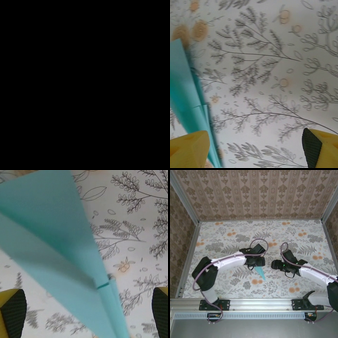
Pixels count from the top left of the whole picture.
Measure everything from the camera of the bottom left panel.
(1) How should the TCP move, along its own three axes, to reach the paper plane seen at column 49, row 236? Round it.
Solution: Left by 3 cm, up by 0 cm, forward by 5 cm.
